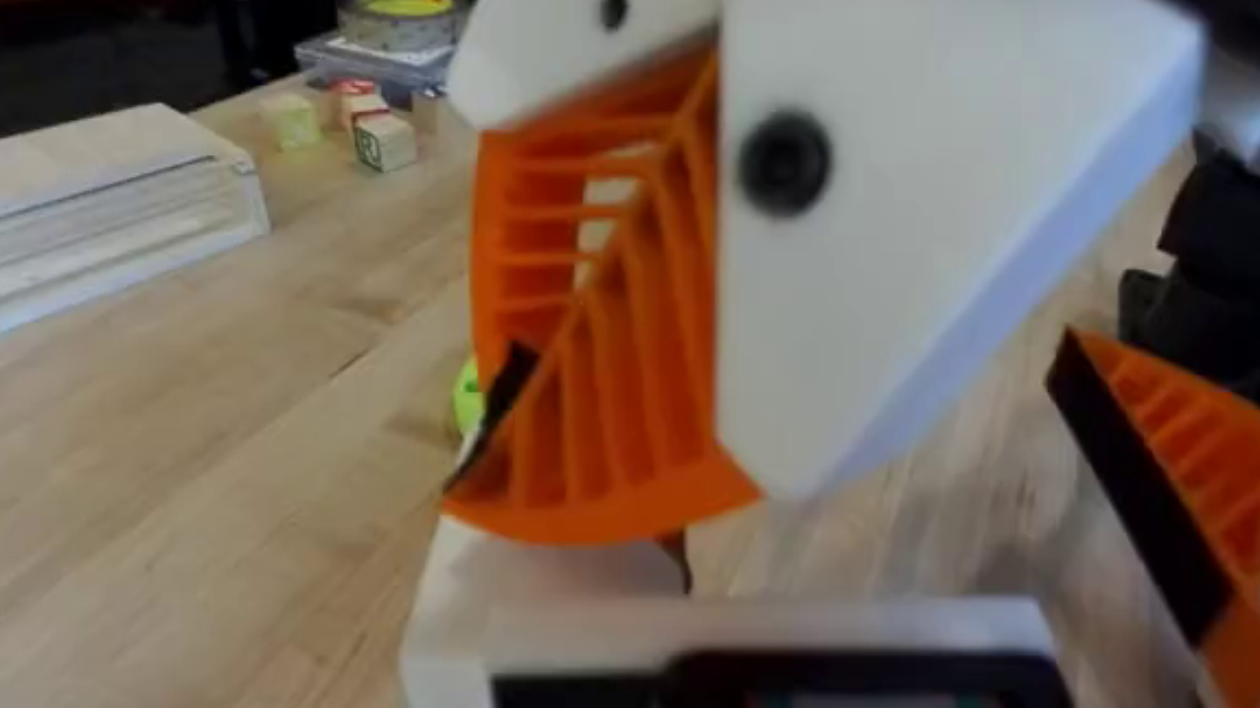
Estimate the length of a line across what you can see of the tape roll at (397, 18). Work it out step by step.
Physical span ≈ 9.7 cm
Edge pixels: (338, 18), (456, 18)
Apparent span = 456 − 338 = 118 px
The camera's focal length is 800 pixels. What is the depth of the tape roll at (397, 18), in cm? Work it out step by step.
Depth = focal length × physical span ÷ apparent span = 800 × 9.7 ÷ 118 = 65.8 cm
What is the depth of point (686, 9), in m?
0.115
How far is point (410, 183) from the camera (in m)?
0.572
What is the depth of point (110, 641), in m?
0.286
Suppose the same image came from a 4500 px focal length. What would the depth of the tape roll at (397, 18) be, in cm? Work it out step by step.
Depth = focal length × physical span ÷ apparent span = 4500 × 9.7 ÷ 118 = 369.9 cm
